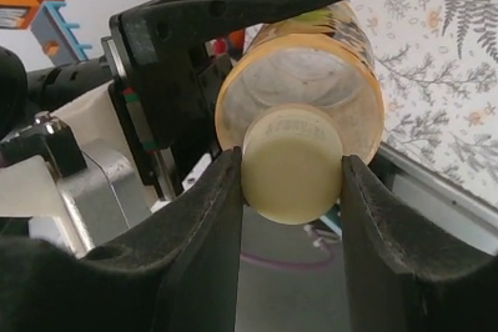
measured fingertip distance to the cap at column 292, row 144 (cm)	1.2
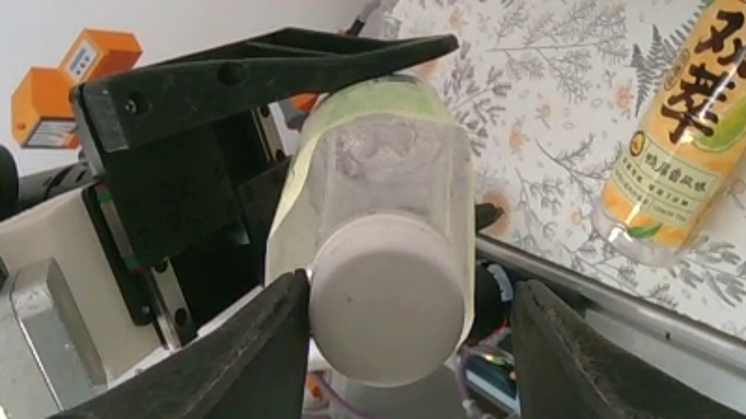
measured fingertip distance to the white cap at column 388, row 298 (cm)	0.7
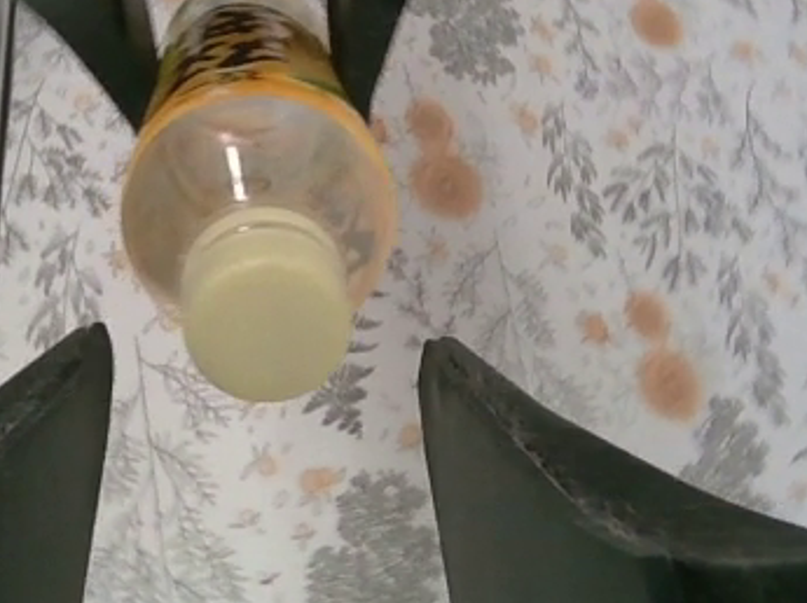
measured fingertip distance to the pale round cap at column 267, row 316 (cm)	1.2
